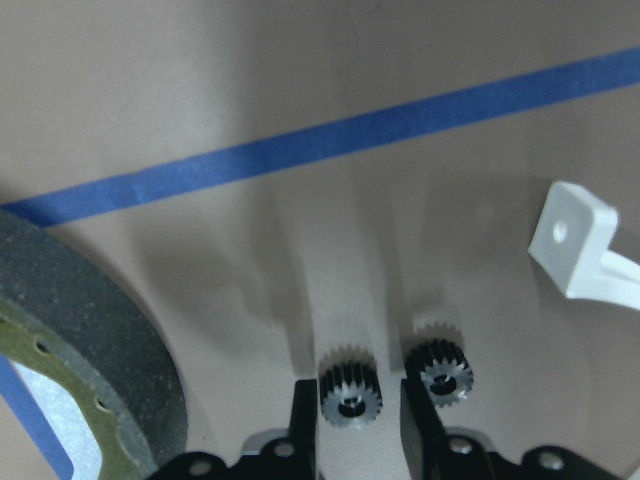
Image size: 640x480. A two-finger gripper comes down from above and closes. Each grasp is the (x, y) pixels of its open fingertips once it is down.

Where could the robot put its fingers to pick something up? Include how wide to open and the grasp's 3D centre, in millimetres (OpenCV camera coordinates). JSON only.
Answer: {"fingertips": [[417, 299], [463, 426]], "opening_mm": 61, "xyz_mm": [42, 44, 163]}

